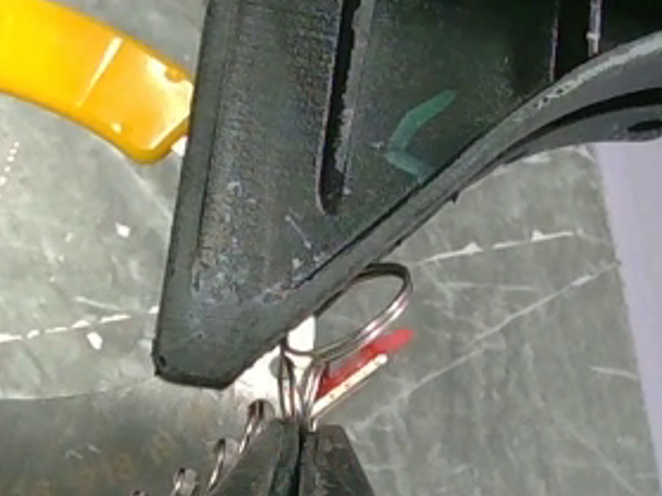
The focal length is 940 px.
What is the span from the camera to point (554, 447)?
663mm

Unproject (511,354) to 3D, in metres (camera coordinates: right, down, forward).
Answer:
(0.126, 0.075, 0.650)

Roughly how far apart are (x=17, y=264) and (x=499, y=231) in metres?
0.347

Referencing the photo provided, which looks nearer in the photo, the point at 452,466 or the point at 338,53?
the point at 338,53

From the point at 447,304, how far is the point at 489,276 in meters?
0.050

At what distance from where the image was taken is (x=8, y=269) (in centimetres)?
44.2

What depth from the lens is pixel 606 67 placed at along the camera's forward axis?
14.9cm

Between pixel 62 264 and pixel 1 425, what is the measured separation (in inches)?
12.50

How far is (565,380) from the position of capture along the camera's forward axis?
683 millimetres

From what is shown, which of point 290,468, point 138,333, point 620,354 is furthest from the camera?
point 620,354

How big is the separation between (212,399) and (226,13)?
61mm

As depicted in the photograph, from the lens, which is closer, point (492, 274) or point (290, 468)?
point (290, 468)

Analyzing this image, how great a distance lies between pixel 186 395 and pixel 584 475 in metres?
0.586

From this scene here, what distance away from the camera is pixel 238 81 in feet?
0.478

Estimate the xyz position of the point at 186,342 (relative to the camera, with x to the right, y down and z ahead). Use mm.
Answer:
(-22, 15, 142)

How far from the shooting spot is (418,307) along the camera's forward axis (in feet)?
1.976

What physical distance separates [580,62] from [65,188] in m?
0.357

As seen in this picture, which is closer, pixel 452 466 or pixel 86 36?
pixel 86 36

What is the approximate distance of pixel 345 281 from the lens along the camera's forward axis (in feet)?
0.481

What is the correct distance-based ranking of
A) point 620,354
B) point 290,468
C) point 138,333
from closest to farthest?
point 290,468
point 138,333
point 620,354

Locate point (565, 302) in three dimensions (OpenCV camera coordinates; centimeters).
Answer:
(17.7, 4.1, 69.9)

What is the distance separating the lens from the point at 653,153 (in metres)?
0.735

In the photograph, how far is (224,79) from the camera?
144 mm
